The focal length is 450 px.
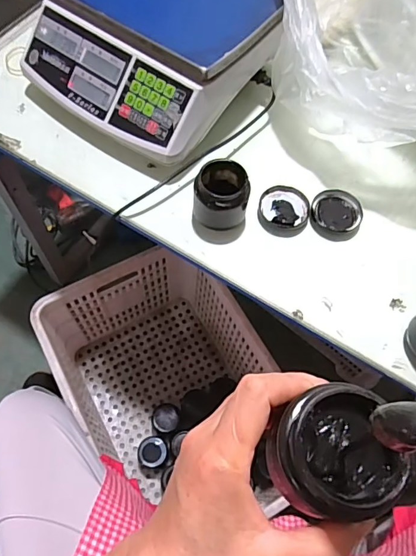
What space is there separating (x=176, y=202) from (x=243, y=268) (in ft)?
0.409

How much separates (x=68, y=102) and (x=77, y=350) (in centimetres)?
63.9

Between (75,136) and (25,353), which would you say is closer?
(75,136)

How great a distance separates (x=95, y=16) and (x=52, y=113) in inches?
6.09

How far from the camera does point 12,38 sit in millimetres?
708

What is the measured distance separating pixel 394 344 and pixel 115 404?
72.3cm

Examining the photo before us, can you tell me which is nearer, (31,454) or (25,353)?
(31,454)

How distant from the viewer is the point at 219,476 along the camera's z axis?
0.220 metres

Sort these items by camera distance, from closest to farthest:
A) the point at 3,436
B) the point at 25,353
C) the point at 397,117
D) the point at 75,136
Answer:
the point at 397,117 < the point at 3,436 < the point at 75,136 < the point at 25,353

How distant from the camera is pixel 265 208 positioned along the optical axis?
57.6 cm

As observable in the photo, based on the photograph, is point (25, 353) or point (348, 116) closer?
point (348, 116)

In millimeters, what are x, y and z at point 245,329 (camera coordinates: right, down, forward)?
(72, 100, 875)

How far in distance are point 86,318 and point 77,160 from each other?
458mm

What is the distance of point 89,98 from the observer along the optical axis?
1.945 ft

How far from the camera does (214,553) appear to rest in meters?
0.220

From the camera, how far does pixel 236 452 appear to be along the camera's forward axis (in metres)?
0.222

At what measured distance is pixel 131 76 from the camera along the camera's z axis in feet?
1.870

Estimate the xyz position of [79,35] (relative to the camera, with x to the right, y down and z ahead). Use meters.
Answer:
(-0.168, -0.317, 0.588)

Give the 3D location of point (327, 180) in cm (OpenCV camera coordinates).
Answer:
(16.7, -13.7, 62.9)

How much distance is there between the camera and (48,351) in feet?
2.667

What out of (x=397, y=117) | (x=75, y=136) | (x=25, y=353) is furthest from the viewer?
(x=25, y=353)

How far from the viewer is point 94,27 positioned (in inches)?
22.66

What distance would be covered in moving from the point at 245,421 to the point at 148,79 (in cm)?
47.4
